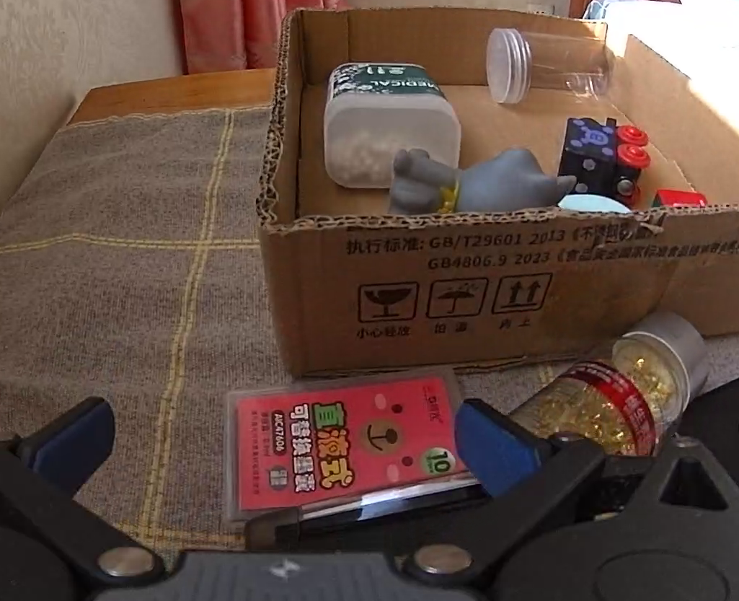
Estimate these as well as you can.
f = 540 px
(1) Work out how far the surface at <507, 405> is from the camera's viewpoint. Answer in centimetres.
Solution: About 20.6 centimetres from the camera.
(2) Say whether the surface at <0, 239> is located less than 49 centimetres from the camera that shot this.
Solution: Yep.
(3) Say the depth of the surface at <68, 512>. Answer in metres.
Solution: 0.064 metres, roughly.
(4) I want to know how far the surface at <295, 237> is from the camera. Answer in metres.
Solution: That's 0.156 metres.
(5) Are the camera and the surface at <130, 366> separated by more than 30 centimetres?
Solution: Nope.
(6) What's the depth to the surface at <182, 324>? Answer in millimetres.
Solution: 226 millimetres from the camera.
